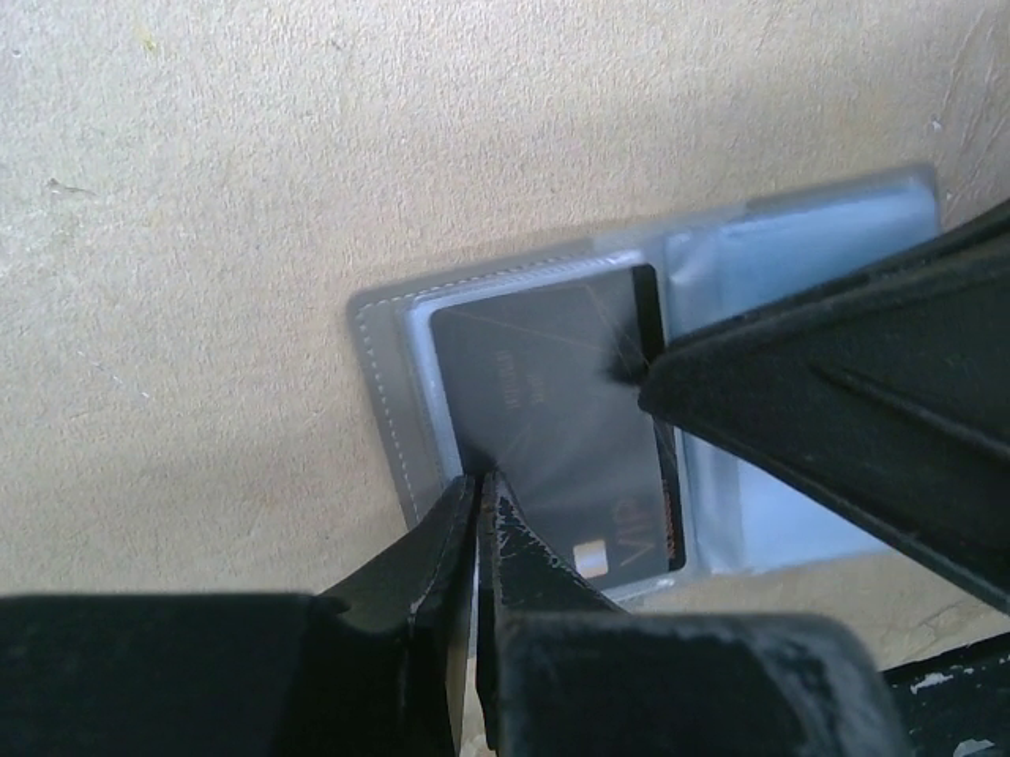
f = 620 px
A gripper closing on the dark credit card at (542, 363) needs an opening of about 2.0 in.
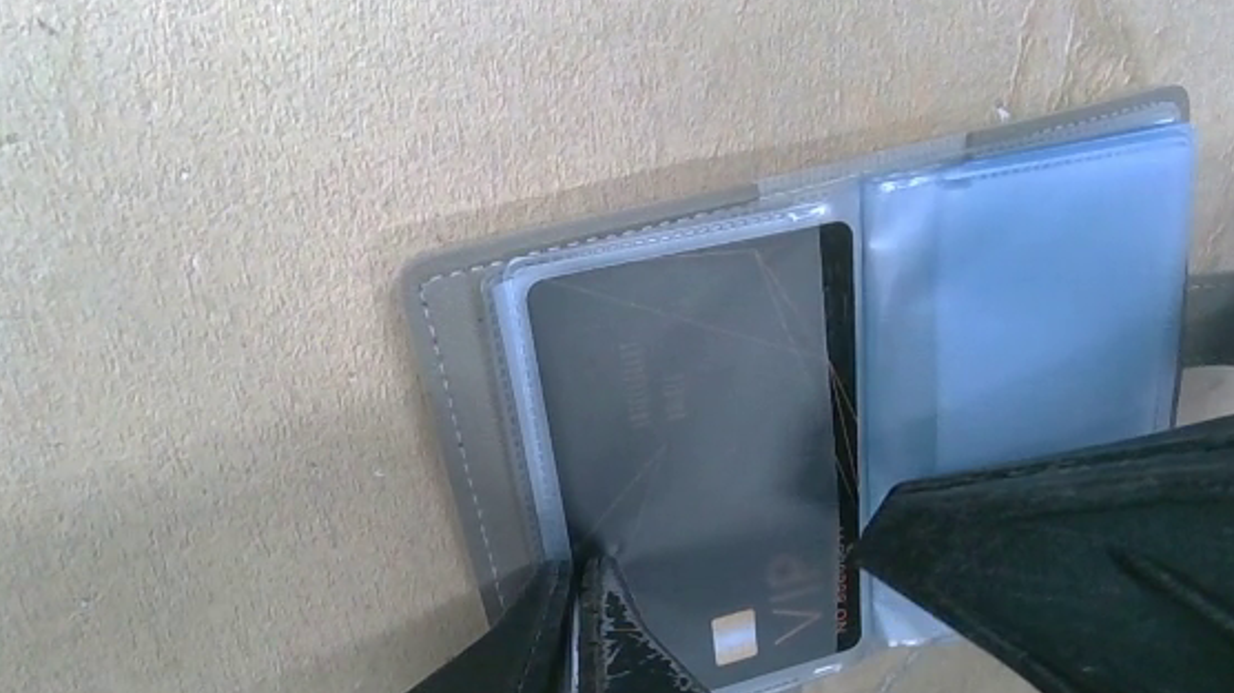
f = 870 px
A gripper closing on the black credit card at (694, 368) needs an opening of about 2.2 in.
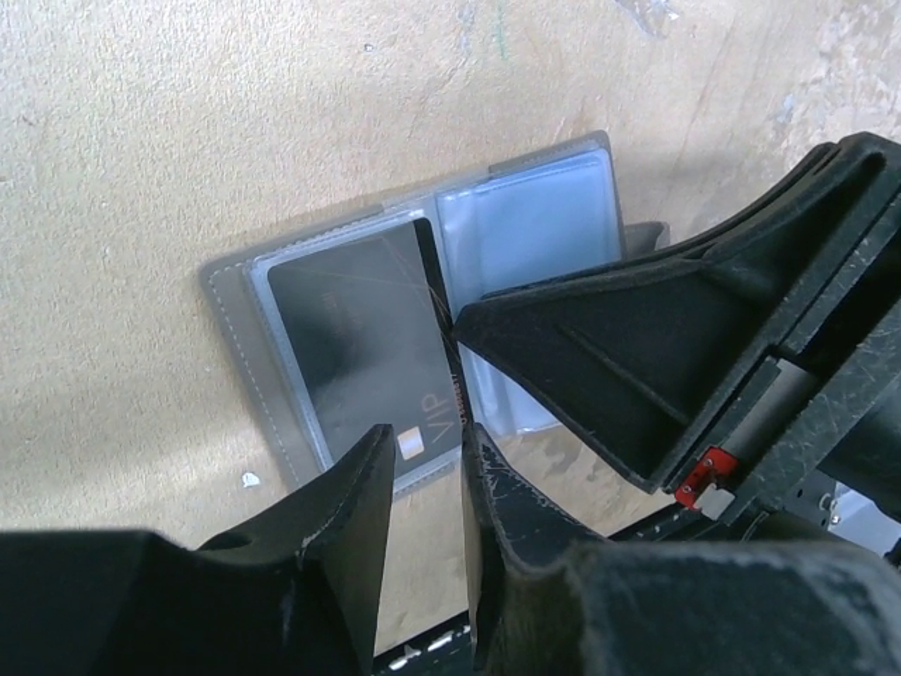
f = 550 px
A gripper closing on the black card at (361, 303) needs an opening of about 1.9 in.
